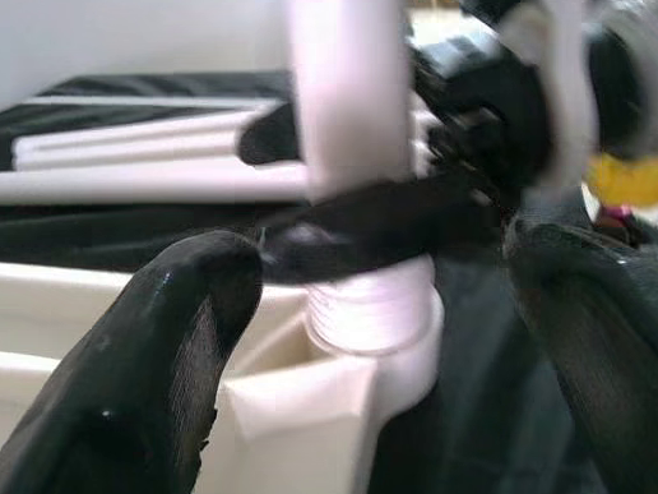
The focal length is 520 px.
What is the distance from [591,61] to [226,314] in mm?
153

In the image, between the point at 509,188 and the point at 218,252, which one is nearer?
the point at 218,252

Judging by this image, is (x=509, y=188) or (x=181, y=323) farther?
(x=509, y=188)

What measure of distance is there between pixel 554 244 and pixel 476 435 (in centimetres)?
13.8

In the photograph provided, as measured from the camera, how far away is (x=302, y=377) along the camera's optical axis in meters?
0.186

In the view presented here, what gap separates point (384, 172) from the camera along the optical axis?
0.164 metres

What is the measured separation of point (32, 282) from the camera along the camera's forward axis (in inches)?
10.16

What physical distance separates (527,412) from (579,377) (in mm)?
142

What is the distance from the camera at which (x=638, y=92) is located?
0.174 metres

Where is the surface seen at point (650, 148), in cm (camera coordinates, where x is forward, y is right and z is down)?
(18.7, 11.9, -3.6)

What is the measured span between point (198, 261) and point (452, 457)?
0.150 metres

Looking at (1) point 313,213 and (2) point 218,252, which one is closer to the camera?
(2) point 218,252

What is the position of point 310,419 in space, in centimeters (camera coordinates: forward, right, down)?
(18.0, -0.6, 5.9)

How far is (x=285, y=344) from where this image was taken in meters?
0.214

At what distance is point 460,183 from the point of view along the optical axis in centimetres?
16.1

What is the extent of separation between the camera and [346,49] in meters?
0.144

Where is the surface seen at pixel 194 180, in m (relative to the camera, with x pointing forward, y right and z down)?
(0.348, -0.089, -0.044)

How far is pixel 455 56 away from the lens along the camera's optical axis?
0.565 ft

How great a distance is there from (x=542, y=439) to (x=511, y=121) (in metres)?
0.118

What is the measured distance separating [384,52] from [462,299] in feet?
0.493

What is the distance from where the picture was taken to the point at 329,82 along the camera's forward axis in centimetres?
15.3
